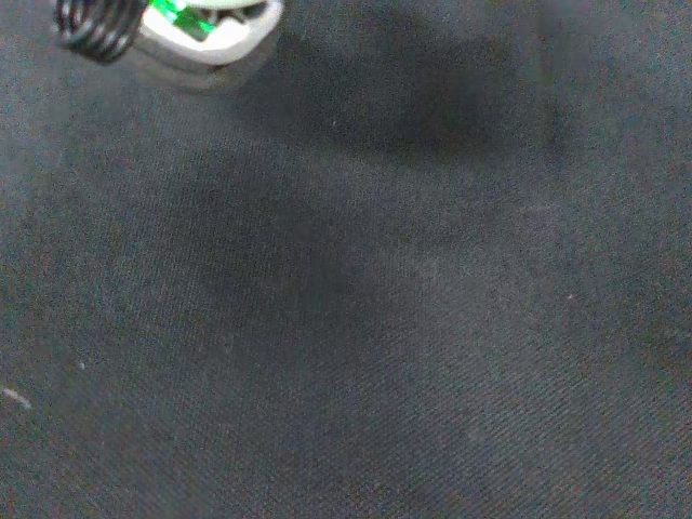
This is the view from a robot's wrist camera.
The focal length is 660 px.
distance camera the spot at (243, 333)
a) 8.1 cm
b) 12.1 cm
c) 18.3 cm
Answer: b
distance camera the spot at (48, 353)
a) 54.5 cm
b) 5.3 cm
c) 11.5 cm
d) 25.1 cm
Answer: c
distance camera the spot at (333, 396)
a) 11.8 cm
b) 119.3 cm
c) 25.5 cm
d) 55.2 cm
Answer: a
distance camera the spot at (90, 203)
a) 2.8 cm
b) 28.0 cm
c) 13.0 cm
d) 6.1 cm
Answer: c
